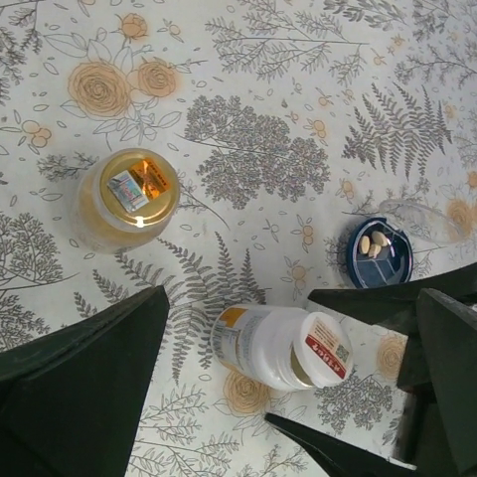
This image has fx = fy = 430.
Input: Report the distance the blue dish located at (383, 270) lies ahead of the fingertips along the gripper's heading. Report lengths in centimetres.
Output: Approx. 15.0 centimetres.
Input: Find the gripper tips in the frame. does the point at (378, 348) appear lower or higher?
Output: Lower.
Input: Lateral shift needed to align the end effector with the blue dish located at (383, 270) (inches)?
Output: 3.2 inches right.
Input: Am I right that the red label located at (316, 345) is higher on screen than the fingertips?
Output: No.
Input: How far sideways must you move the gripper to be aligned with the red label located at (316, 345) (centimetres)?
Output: 1.3 centimetres right.
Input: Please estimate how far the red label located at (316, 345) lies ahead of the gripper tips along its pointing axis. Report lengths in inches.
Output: Approx. 0.8 inches.
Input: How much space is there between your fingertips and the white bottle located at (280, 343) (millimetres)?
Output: Approx. 87 millimetres.
